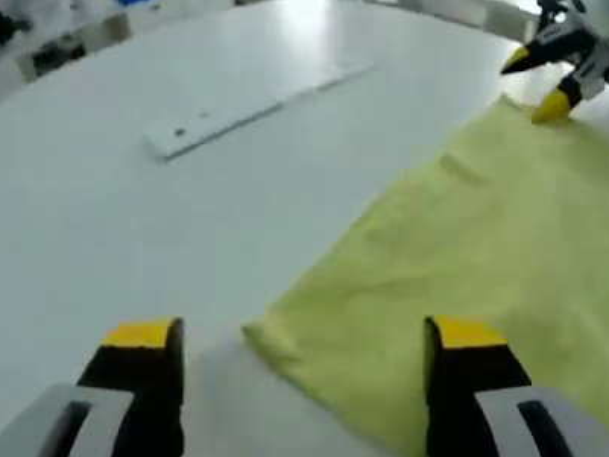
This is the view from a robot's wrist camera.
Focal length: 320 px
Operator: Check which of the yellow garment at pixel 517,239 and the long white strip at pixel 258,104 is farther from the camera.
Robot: The long white strip
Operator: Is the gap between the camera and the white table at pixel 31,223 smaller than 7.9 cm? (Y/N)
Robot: N
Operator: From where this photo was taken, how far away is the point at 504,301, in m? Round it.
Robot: 0.14 m
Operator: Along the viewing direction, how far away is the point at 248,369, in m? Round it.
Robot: 0.13 m
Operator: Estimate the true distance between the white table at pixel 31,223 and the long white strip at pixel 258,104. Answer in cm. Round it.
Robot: 24 cm
